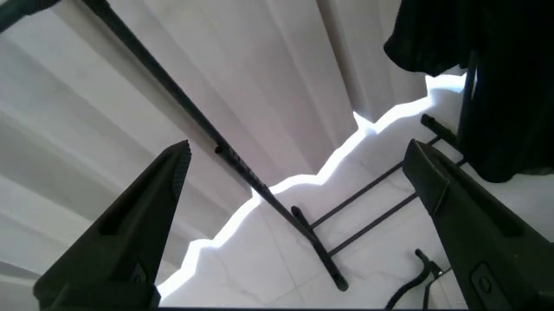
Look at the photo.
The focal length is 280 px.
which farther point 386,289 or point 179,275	point 179,275
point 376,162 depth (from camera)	120.6 centimeters
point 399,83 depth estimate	116.9 centimeters
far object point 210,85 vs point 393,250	point 393,250
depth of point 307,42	89.5 centimeters
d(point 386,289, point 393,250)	13.8 centimeters
